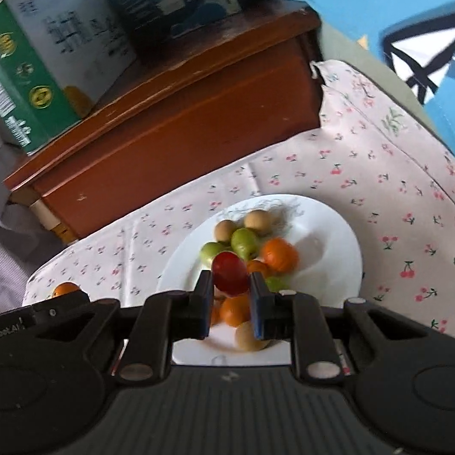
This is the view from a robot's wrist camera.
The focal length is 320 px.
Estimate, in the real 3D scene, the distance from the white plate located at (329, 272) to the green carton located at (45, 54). They're about 0.400 m apart.
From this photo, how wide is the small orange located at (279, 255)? 0.035 m wide.
